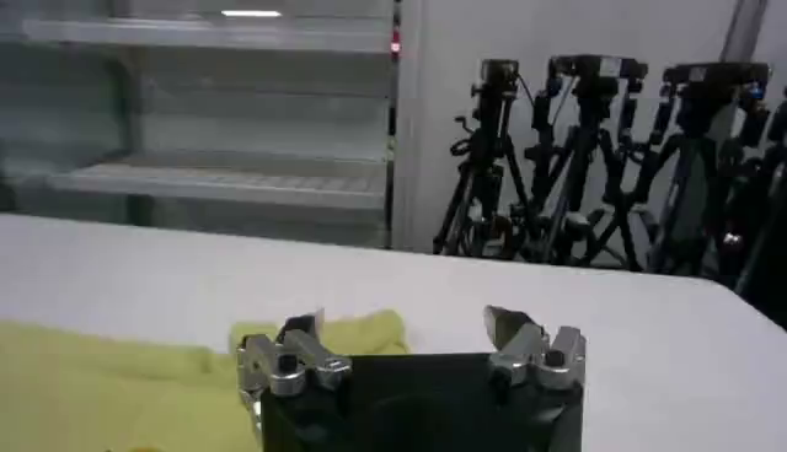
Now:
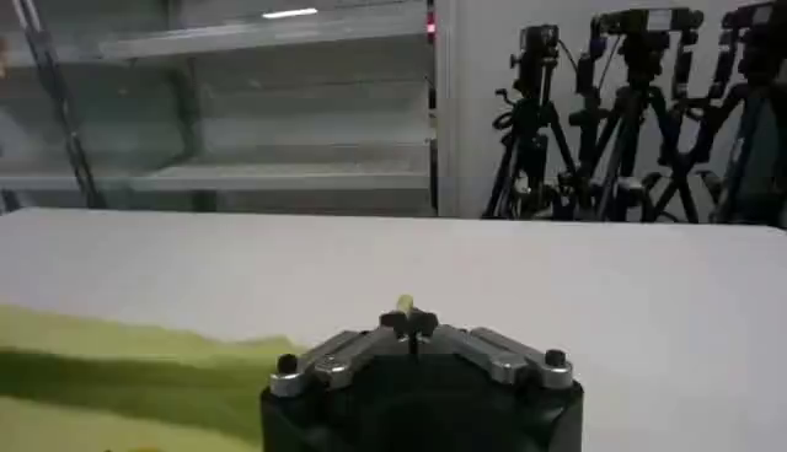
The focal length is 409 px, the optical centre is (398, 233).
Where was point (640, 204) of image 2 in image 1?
[585, 239]
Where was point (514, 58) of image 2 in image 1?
[475, 87]
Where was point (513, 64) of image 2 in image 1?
[473, 93]
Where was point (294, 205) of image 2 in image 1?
[240, 215]
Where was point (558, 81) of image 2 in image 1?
[516, 115]
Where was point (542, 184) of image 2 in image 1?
[495, 214]
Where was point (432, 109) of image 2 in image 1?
[391, 129]
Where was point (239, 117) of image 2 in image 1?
[186, 117]
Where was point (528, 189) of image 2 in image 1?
[481, 218]
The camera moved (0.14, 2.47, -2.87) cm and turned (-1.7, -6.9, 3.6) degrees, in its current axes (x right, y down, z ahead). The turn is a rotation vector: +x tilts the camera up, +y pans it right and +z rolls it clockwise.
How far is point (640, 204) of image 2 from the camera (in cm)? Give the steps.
In image 1: (585, 239)
Lens distortion: small
Corrected for the turn = (585, 239) rotated by (1.7, 6.9, -3.6) degrees = (648, 213)
Shift in y = 213 − 204 = 9 px, too small to triangulate
Estimated depth ≈ 112.7 cm
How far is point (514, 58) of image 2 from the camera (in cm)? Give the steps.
In image 1: (475, 87)
Lens distortion: small
Corrected for the turn = (475, 87) rotated by (1.7, 6.9, -3.6) degrees = (518, 62)
Shift in x = 518 − 514 = 4 px, too small to triangulate
Estimated depth ≈ 106.9 cm
